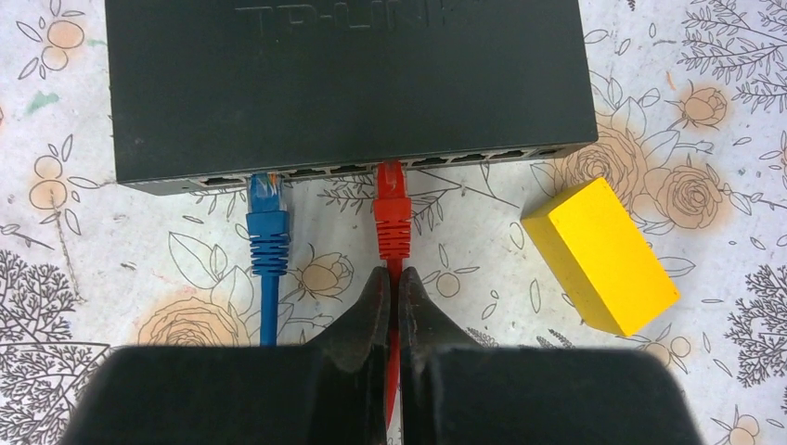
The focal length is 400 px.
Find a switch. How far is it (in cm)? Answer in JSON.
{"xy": [343, 83], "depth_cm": 13.0}
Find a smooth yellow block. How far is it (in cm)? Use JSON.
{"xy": [598, 255], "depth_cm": 13.4}
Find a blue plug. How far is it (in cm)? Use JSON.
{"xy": [266, 218], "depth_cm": 13.4}
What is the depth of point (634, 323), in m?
0.133
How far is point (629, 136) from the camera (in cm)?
16.4
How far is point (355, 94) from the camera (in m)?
0.130
